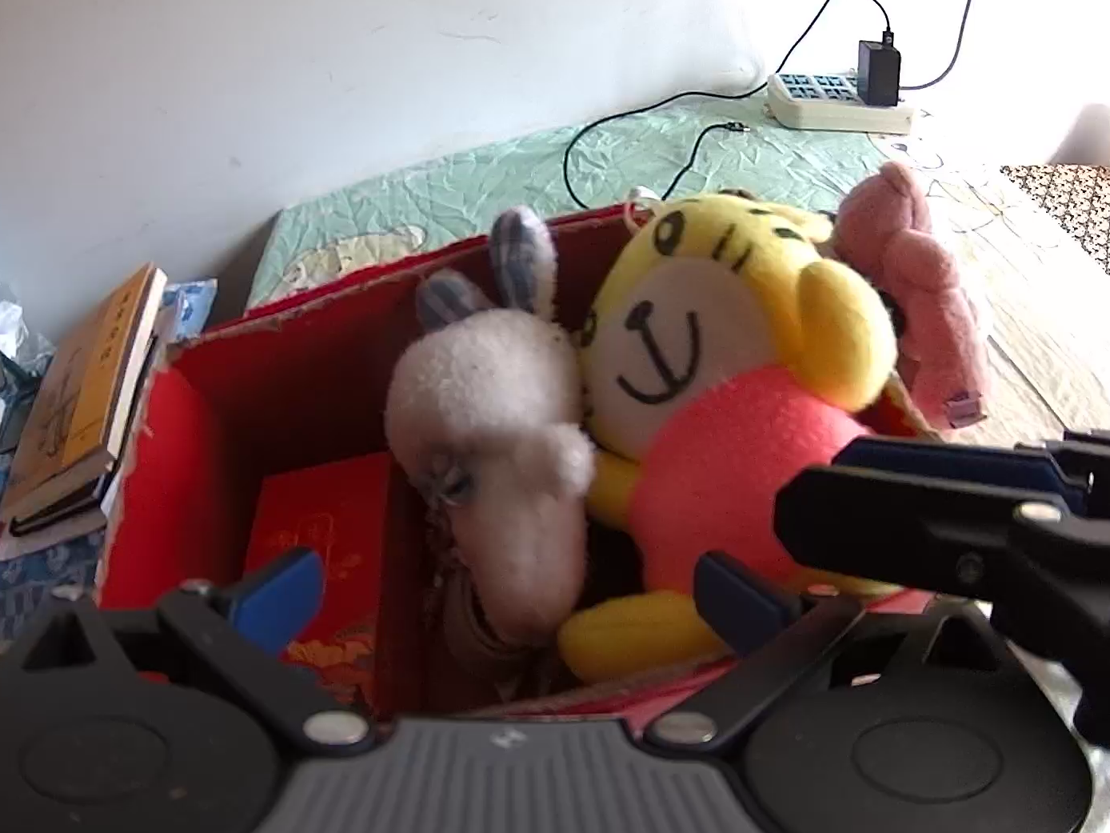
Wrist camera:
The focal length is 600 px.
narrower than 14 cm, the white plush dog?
yep
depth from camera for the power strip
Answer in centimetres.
49.2 cm
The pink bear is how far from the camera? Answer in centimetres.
26.3 cm
